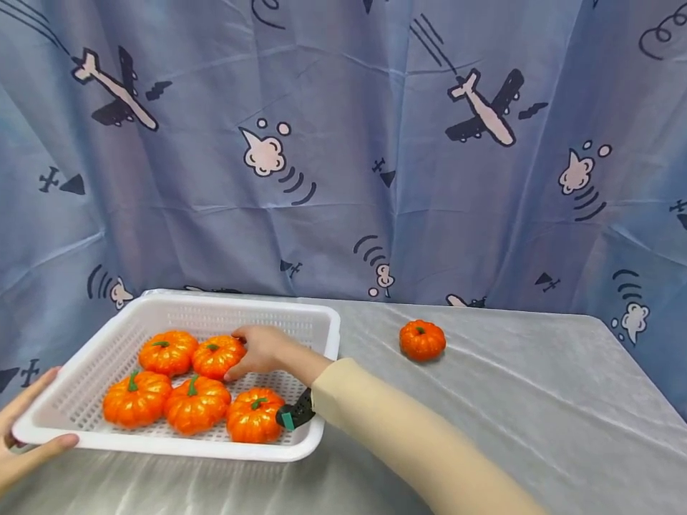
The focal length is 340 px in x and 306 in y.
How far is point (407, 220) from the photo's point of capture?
65.2cm

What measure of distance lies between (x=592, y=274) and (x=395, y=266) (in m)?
0.434

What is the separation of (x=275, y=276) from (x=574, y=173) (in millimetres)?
621

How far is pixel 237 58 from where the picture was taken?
54.0 cm

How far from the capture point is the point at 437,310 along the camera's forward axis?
74.3cm

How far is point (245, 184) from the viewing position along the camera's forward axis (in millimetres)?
643

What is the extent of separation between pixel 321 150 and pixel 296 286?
32.1 centimetres

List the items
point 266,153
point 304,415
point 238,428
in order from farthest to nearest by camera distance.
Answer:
point 266,153 > point 238,428 > point 304,415

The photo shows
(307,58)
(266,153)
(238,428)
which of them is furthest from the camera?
(266,153)

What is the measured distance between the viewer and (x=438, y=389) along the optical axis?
56.0 cm

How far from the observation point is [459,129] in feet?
1.883

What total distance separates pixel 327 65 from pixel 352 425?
55.7cm

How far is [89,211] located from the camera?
0.587 metres

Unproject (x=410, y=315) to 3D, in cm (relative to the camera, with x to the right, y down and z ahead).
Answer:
(14.7, 13.9, 73.2)

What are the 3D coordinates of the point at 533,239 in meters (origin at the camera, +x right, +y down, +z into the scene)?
(0.377, -0.039, 0.654)

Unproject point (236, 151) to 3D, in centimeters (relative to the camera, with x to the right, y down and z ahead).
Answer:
(-18.5, -20.5, 61.3)

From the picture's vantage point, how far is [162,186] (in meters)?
0.655

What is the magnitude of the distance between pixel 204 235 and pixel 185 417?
36.5cm

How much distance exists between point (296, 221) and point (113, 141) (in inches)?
13.49

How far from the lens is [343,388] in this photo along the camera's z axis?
37.5 cm

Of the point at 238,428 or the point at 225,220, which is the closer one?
the point at 238,428

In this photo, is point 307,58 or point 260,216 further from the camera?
point 260,216

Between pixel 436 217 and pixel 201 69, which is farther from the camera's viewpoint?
pixel 436 217
